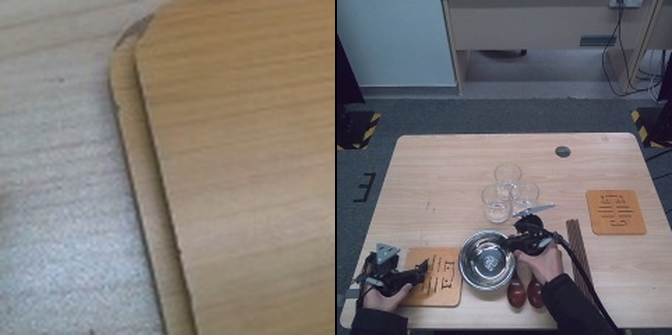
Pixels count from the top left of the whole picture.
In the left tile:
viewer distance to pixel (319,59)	11.0 cm
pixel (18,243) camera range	10.3 cm
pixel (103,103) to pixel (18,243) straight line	2.9 cm
